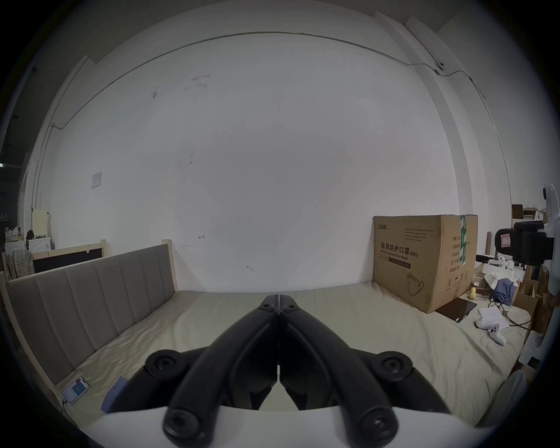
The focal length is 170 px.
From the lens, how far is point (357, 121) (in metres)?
1.10

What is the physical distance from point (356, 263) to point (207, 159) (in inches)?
52.44

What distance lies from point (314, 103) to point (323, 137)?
13.02 inches

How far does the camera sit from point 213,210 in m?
1.07

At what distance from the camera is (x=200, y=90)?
1029 mm

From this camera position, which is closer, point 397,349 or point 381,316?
point 397,349

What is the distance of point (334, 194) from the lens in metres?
1.11

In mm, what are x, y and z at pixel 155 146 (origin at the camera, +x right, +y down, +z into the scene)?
(-1032, -647, 1024)

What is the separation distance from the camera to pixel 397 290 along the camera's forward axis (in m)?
0.82

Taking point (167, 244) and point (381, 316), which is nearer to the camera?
point (381, 316)

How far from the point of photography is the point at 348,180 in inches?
43.83

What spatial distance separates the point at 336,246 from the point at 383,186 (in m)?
0.62

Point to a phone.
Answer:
(75, 390)

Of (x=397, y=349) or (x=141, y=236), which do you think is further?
(x=141, y=236)

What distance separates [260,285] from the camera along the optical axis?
1097mm

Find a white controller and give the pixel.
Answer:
(492, 329)

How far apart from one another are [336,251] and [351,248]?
11.8 centimetres

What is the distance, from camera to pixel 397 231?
0.86 meters

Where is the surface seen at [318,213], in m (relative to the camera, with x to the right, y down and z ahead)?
(0.262, -0.080, 1.111)
